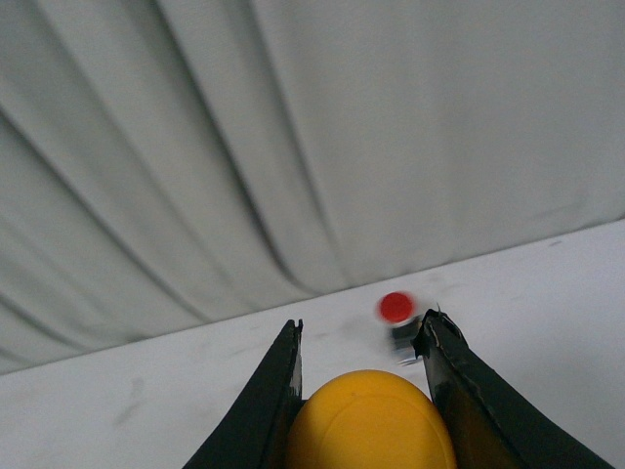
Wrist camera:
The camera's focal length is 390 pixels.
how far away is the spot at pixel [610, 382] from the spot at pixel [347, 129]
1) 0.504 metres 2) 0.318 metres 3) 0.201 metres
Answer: 2
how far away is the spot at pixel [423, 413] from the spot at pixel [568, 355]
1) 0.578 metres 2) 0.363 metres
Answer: 2
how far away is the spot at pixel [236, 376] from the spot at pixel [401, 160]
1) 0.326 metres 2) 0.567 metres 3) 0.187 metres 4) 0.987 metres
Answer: 1
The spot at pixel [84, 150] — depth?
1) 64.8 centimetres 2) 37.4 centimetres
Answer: 2
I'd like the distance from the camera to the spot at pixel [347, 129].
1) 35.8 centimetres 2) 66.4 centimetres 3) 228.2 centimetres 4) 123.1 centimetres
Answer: 1
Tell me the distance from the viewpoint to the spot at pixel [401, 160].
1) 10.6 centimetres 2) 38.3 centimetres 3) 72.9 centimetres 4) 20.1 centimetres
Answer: 2
